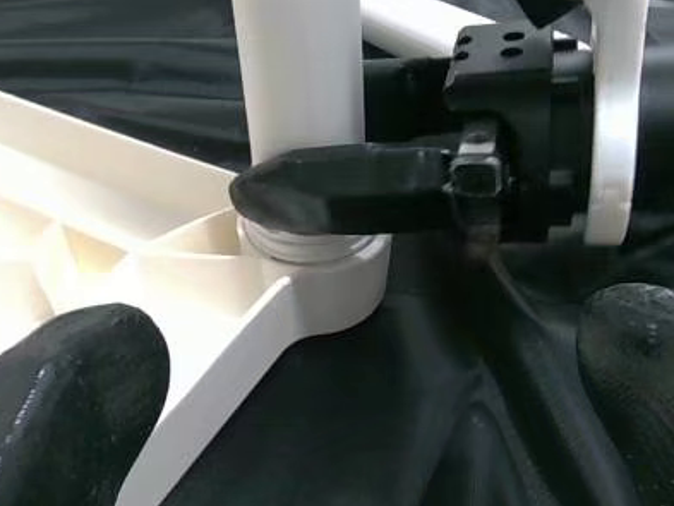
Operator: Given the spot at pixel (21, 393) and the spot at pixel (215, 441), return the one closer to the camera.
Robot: spot at pixel (21, 393)
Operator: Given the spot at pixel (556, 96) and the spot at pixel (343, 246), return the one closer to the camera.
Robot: spot at pixel (556, 96)
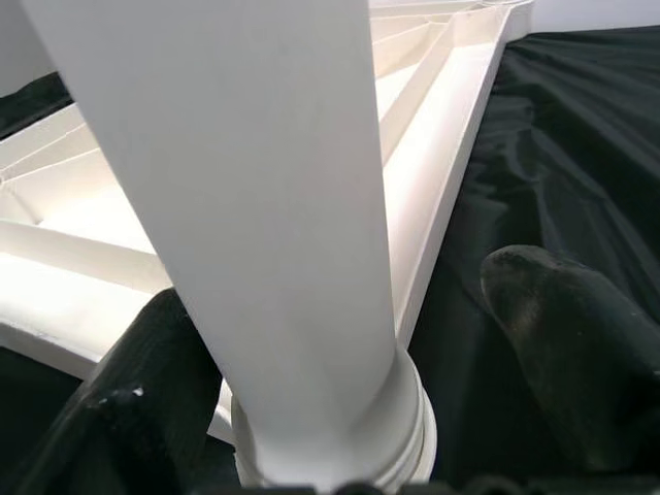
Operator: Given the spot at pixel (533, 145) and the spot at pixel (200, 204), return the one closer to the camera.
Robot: spot at pixel (200, 204)
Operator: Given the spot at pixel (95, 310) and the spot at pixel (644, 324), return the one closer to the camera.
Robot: spot at pixel (644, 324)
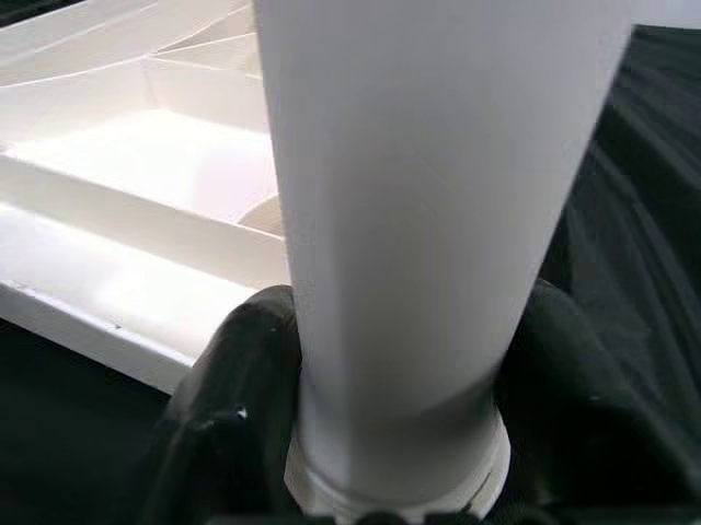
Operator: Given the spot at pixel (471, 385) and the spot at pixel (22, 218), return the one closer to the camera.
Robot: spot at pixel (471, 385)
